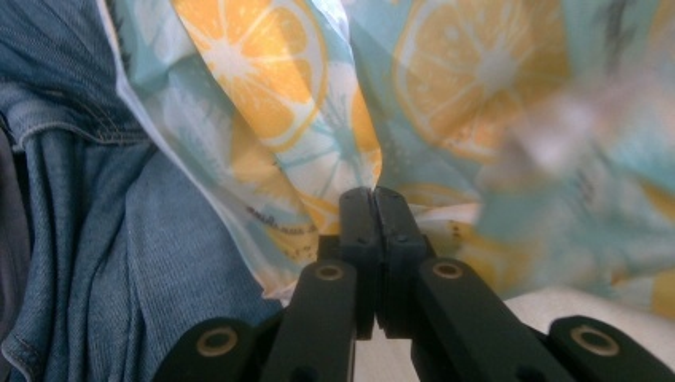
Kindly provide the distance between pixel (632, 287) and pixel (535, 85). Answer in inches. 3.0 inches
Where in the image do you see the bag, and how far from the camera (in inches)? (319, 120), 4.2 inches
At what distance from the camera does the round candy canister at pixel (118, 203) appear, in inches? No round candy canister in this image
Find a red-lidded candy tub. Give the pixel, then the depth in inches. Can't see any red-lidded candy tub
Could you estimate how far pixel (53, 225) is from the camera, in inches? 7.4 inches
